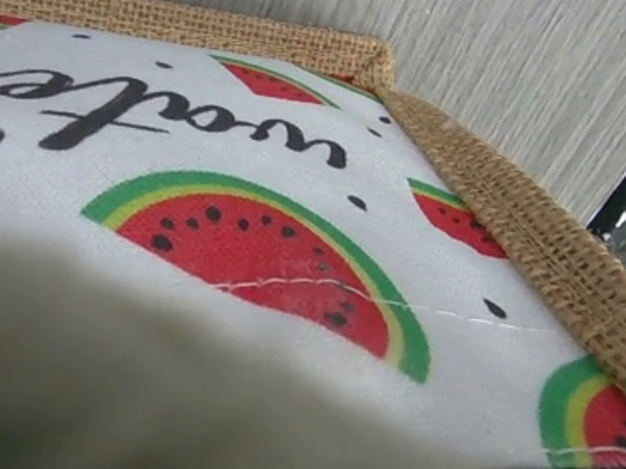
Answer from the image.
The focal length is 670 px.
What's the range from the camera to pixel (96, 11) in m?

0.176

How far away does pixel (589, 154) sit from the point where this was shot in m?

0.242

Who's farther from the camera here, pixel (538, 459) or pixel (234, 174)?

pixel (234, 174)

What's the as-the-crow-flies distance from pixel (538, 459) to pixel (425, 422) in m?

0.013

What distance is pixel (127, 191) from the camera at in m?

0.083

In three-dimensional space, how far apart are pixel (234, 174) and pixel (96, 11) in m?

0.104

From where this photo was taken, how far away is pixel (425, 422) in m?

0.071

